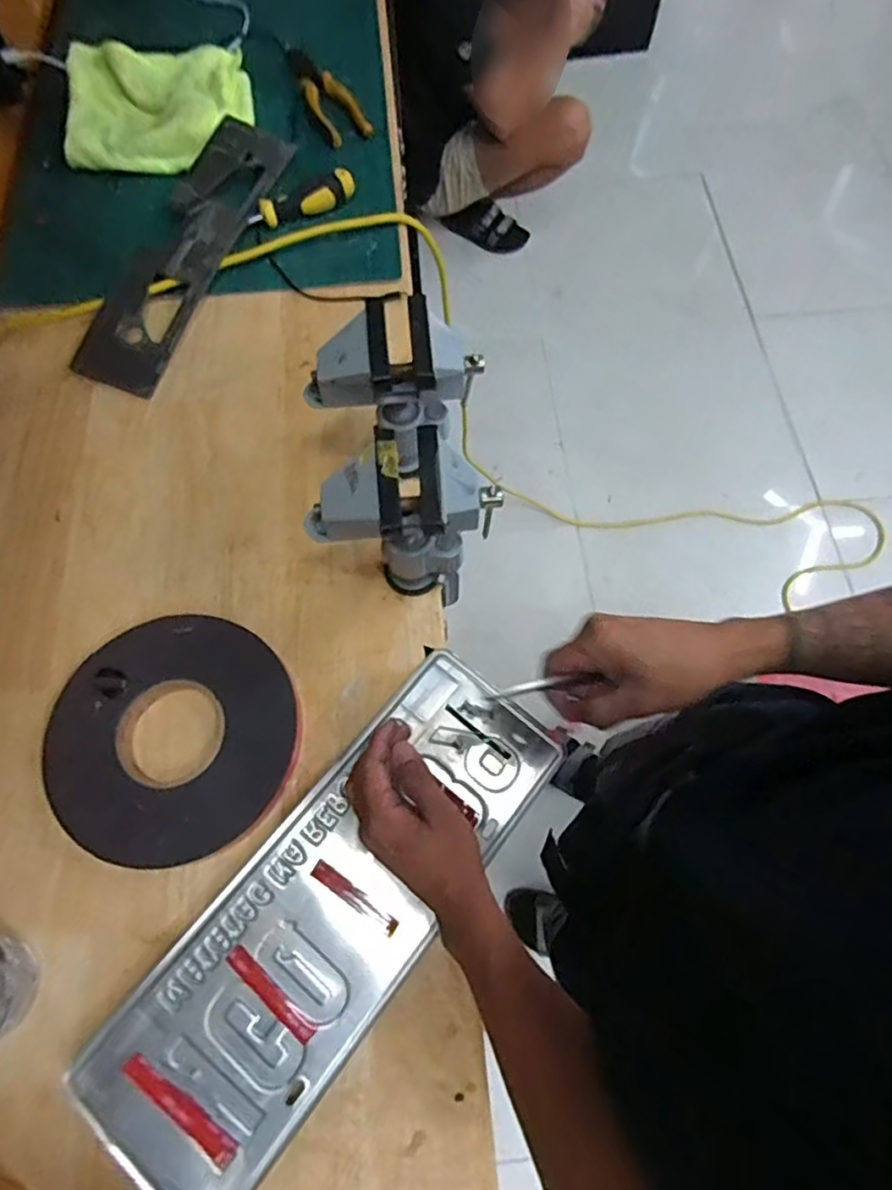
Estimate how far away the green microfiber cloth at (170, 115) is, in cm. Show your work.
Opposite edges: (66, 108), (254, 107)
Physical size across the line of sight ≈ 22.8 cm
Apparent size = sqrt((254 - 66)^2 + (108 - 107)^2) = 188 px
Focal length ≈ 620 px
Depth = focal length * physical size / apparent size = 620 * 22.8 / 188 = 75.2 cm
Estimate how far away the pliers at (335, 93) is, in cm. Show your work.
Opposite edges: (286, 52), (342, 143)
Physical size across the line of sight ≈ 13.4 cm
Apparent size = sqrt((342 - 286)^2 + (143 - 52)^2) = 107 px
Depth = focal length * physical size / apparent size = 620 * 13.4 / 107 = 77.6 cm
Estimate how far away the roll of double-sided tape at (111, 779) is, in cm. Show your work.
Opposite edges: (43, 742), (298, 742)
Physical size across the line of sight ≈ 20.0 cm
Apparent size = 298 - 43 = 255 px
Depth = focal length * physical size / apparent size = 620 * 20.0 / 255 = 48.6 cm
